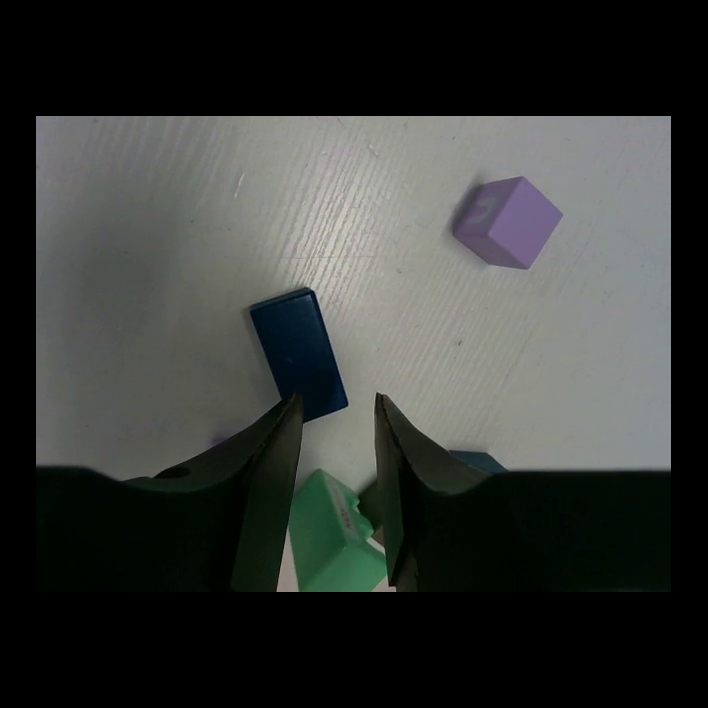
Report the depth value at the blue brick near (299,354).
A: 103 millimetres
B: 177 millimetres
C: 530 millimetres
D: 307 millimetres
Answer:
B
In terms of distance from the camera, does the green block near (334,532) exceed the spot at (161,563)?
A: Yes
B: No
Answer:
A
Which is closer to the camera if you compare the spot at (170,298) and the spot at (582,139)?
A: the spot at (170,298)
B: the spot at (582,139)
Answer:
A
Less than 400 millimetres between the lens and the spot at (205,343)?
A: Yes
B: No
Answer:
A
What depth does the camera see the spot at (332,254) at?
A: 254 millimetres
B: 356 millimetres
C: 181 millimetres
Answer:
C
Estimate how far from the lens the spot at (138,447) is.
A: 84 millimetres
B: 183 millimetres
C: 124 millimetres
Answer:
B
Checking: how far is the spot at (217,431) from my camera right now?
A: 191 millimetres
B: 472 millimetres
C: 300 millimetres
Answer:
A
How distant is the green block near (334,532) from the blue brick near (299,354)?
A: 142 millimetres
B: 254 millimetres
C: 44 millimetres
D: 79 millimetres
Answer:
D
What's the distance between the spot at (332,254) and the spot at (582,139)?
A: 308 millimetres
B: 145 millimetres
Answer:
B
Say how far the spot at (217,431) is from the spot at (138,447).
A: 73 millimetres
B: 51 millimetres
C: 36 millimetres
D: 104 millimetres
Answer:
C
